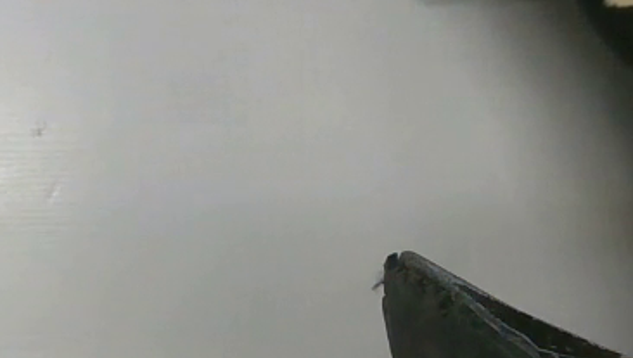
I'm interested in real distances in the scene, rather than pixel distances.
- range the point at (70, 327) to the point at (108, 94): 12.3cm
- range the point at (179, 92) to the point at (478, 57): 18.5cm
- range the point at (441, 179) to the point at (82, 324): 21.5cm
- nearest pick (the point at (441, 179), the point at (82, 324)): the point at (82, 324)
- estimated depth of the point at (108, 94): 38.4cm
